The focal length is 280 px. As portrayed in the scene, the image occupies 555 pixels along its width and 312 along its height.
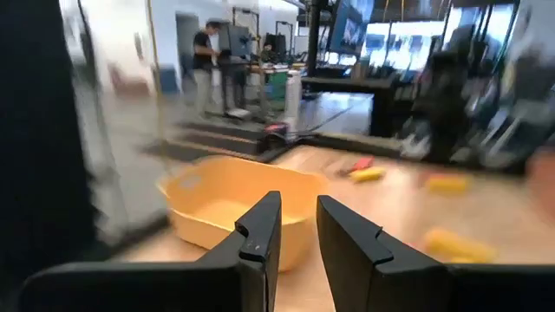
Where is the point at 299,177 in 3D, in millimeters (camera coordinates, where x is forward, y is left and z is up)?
(417, -29, -27)

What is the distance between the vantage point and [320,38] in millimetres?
1298

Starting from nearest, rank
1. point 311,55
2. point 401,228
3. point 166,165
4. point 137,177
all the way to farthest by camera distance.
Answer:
1. point 401,228
2. point 311,55
3. point 137,177
4. point 166,165

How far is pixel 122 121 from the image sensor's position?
3.496m

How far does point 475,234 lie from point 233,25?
4.096 m

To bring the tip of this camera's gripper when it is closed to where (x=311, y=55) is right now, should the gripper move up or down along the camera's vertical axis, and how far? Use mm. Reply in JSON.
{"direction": "up", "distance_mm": 502}

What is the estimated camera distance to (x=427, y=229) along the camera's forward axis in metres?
0.385

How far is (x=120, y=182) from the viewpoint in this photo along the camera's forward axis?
2515 millimetres

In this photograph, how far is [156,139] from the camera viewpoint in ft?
11.529

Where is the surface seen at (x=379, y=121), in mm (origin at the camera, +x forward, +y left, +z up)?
(1272, -451, 169)

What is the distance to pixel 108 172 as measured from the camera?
8.859 ft

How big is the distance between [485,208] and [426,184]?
10.0 centimetres

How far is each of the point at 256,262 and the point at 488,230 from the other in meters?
0.436

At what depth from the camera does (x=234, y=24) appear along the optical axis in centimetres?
387.6

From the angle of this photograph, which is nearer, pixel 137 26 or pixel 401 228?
pixel 401 228

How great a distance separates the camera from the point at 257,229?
73 mm

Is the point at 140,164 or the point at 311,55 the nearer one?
the point at 311,55

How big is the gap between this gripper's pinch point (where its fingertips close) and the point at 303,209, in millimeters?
322

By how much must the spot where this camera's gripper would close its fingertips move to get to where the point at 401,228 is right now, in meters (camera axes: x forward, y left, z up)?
(0.279, -0.158, -0.077)

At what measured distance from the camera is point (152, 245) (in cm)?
36.9

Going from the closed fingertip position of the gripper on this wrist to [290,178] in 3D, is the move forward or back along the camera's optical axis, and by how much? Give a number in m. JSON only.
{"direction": "forward", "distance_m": 0.314}

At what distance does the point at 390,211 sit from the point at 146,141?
11.485ft

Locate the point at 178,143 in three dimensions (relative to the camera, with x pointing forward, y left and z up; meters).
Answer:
(3.432, 1.243, 0.190)

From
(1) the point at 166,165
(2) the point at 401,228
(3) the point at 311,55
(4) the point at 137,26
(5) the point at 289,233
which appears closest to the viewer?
(5) the point at 289,233

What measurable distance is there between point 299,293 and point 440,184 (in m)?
0.360

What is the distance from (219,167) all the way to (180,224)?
0.394 ft
